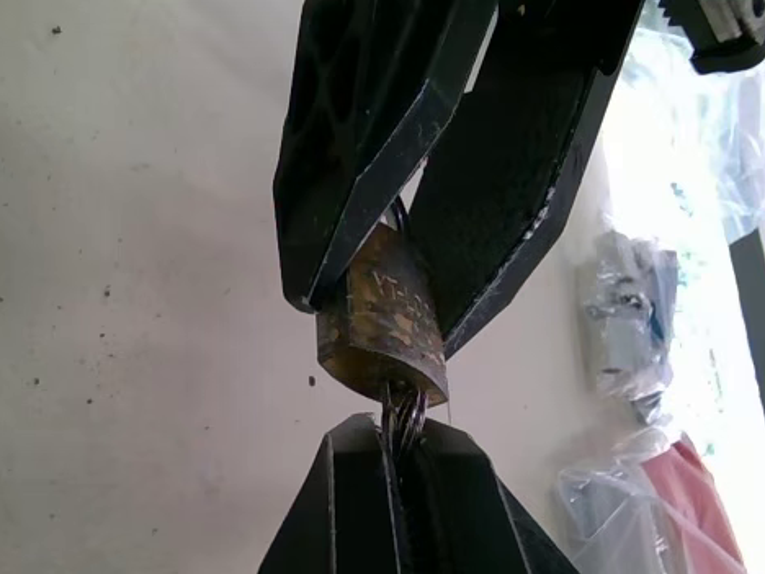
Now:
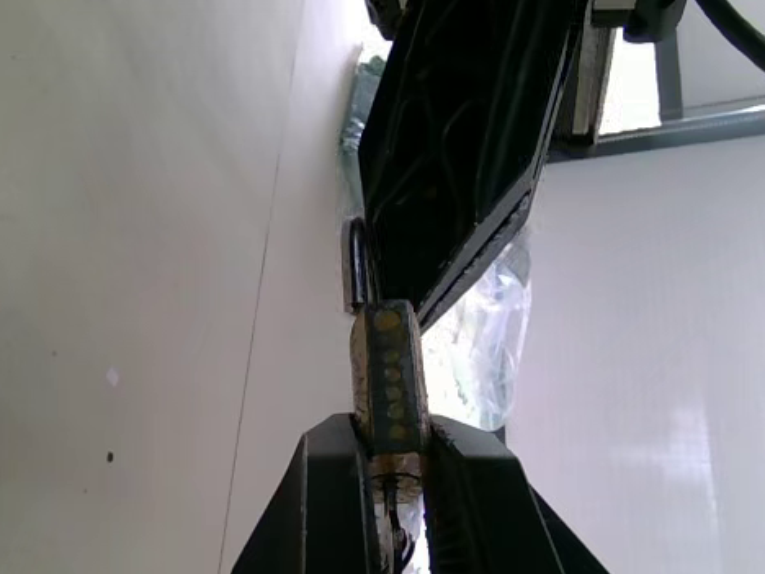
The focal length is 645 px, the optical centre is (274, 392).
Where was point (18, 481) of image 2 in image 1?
[227, 434]
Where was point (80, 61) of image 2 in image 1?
out of view
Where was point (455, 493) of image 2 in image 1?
on the gripper
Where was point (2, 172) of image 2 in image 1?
[121, 122]
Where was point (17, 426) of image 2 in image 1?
[210, 379]
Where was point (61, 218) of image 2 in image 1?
[193, 149]
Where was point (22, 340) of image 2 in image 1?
[190, 292]
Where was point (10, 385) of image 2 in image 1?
[192, 341]
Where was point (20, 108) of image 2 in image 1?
[118, 45]
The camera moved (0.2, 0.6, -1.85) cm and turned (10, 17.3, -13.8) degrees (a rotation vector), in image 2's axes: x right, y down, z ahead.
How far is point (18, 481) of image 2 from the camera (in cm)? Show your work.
Match in image 1: (227, 434)
Lens distortion: small
Without the rotation = (227, 434) rotated by (-10, -17.3, 13.8) degrees = (-7, 518)
Parallax in y = 518 - 481 = 37 px
Pixels from centre = 518 - 392 = 126 px
Depth = (focal length × move down - pixels from centre × move ahead) / parallax = (645 × 0.6 - 126 × (-1.85)) / 37 = (387 - (-233.1)) / 37 = 620.1 / 37 = 16.8 cm
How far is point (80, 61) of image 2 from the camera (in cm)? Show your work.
Match in image 1: out of view, so can't triangulate
Depth ≈ 20.6 cm
